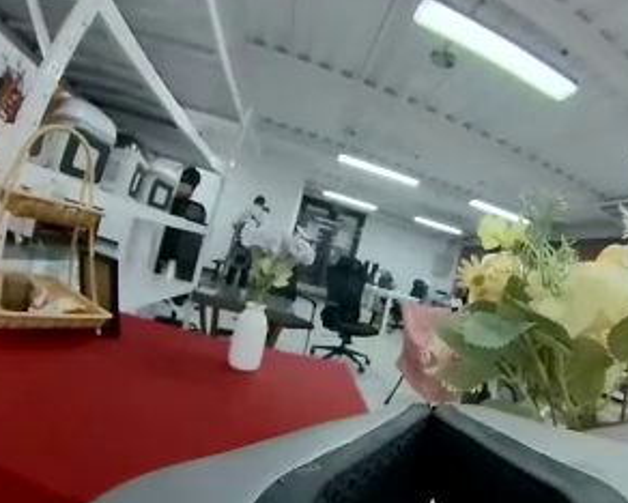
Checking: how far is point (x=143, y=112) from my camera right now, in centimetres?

154 centimetres

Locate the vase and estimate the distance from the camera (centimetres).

(x=248, y=336), 65 centimetres

